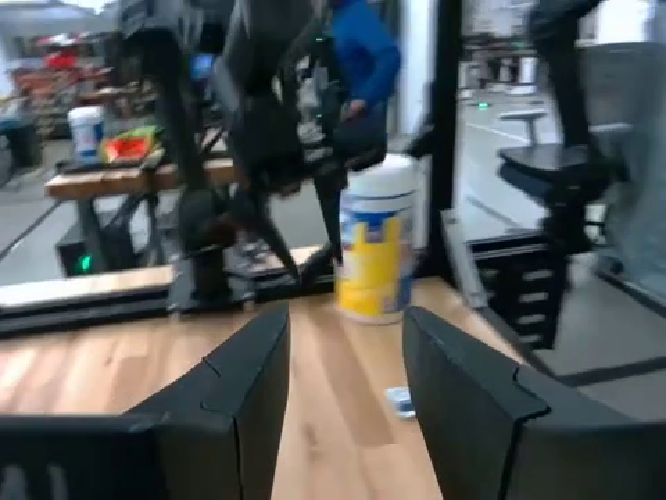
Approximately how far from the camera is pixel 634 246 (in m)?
2.264

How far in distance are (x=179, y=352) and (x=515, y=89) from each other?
5980mm

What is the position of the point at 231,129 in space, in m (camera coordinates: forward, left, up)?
(0.354, 0.081, 0.095)

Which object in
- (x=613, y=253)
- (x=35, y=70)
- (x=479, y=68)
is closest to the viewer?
(x=613, y=253)

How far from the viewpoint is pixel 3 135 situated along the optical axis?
185.40 inches

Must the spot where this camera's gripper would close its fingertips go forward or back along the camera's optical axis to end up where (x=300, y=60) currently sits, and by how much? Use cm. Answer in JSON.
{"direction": "forward", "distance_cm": 24.0}

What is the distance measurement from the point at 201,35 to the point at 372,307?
37.5 cm

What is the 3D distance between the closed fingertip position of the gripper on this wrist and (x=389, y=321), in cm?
50.6

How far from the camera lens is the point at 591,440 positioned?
4.8cm

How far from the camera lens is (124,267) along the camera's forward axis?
1972mm

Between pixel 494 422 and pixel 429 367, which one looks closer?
pixel 494 422

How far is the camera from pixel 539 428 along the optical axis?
5.7 cm

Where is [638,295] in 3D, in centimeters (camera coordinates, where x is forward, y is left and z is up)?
(224.4, -149.5, -22.1)

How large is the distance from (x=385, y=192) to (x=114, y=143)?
1590mm

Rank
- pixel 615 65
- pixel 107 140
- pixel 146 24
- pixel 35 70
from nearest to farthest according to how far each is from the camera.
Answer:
1. pixel 146 24
2. pixel 107 140
3. pixel 615 65
4. pixel 35 70

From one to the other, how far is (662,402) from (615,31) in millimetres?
1762

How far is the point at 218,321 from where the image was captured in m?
0.636

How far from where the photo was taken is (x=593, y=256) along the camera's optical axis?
2.539 meters

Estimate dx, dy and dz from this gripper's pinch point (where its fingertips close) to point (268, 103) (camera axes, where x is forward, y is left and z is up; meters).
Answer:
(0.249, 0.057, 0.137)

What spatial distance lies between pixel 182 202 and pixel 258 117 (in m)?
0.315

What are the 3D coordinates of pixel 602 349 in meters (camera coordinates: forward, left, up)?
(1.873, -1.104, -0.407)

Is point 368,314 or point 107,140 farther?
point 107,140

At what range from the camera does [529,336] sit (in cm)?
80.1

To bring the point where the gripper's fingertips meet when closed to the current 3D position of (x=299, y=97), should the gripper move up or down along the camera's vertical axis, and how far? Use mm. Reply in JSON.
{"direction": "up", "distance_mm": 144}

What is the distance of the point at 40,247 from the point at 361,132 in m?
3.454

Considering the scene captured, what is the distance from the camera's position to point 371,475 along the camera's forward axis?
39.4 centimetres
